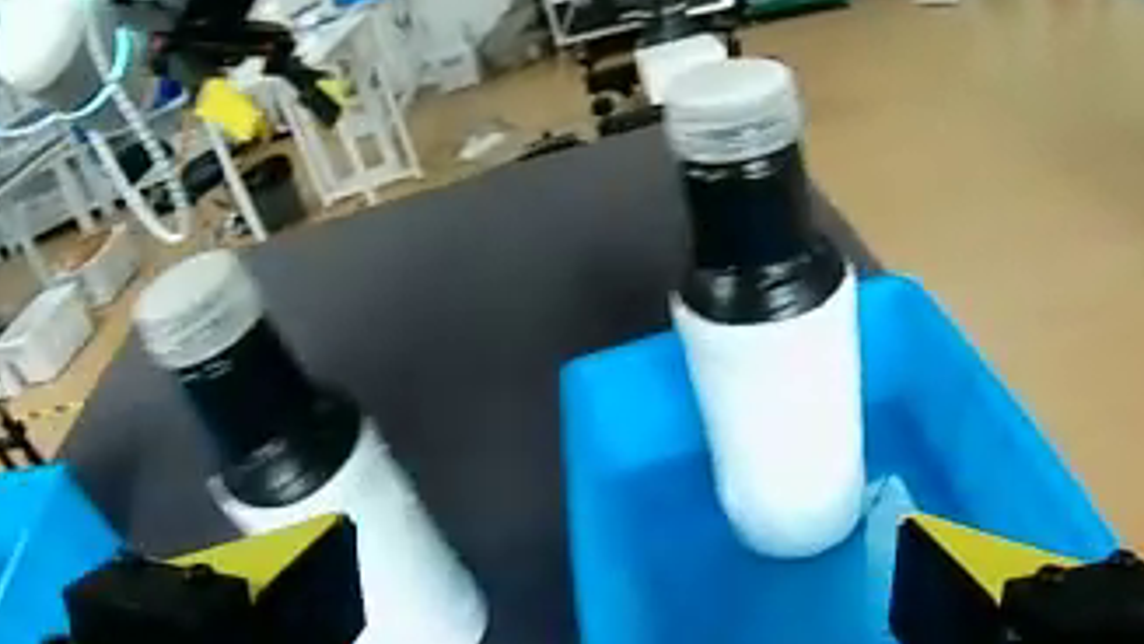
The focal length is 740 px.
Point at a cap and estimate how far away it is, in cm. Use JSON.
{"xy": [725, 113], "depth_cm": 21.0}
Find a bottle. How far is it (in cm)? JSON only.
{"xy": [764, 299], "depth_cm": 23.2}
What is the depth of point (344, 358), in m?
0.508
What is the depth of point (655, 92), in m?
2.519
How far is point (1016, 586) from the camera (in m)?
0.075
